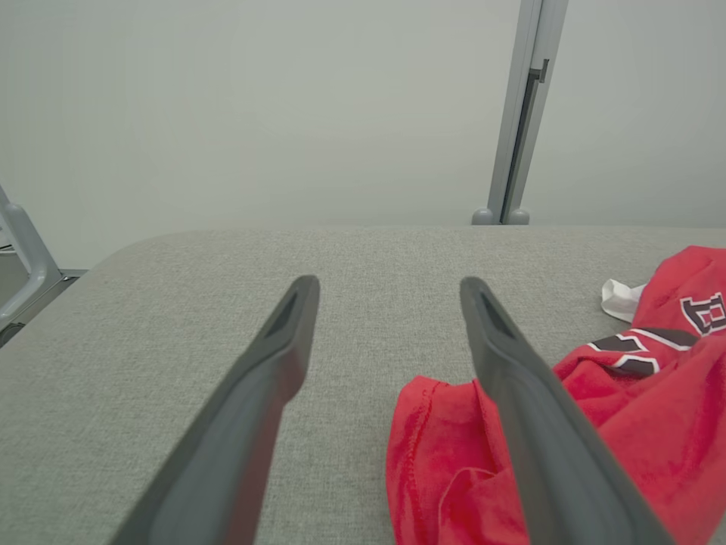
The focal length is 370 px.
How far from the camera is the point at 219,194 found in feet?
2.391

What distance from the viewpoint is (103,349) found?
28.4 cm

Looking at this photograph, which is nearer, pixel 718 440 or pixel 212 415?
pixel 212 415

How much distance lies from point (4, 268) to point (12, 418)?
102.7cm

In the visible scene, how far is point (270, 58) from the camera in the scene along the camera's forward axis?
577 mm

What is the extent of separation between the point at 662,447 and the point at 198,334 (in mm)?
284

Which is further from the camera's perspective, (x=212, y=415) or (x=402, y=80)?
(x=402, y=80)

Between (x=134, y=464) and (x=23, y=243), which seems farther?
(x=23, y=243)

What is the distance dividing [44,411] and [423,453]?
0.238 meters

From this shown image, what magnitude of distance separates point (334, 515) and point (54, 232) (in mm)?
925

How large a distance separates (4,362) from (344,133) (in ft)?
1.691

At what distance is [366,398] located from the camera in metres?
0.226

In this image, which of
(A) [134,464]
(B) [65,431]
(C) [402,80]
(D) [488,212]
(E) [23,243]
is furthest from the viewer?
(E) [23,243]

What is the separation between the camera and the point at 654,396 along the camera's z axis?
148 millimetres

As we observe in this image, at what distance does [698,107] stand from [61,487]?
0.871 metres

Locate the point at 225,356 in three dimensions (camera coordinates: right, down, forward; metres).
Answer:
(-0.093, 0.057, 0.265)

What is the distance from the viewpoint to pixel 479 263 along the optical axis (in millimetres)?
334

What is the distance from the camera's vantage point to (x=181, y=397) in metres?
0.240

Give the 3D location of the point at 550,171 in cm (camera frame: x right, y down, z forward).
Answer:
(33.7, -18.2, 63.1)

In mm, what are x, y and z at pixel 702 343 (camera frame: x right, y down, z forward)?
(176, 37, 172)

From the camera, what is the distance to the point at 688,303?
0.686ft

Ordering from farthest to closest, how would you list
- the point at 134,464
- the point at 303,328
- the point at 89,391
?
the point at 89,391
the point at 134,464
the point at 303,328

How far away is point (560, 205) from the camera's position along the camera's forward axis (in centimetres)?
66.8
